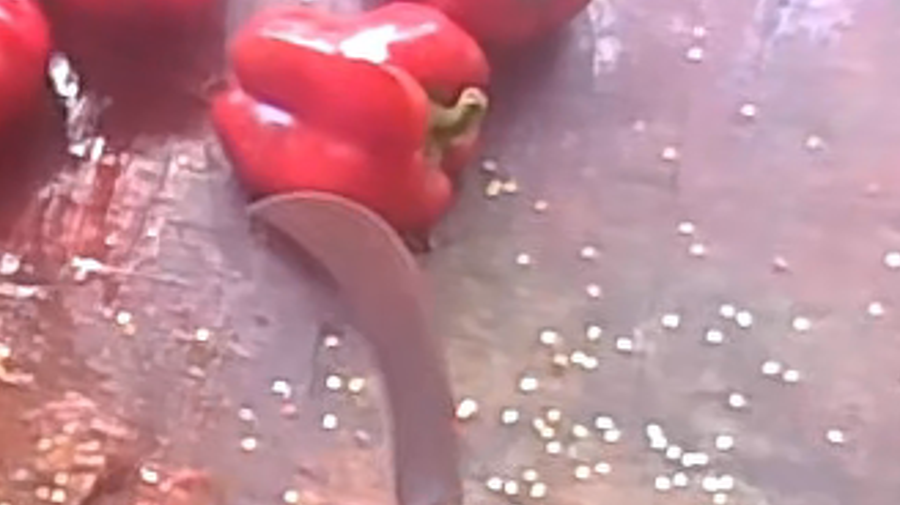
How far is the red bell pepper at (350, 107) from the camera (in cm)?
54.0
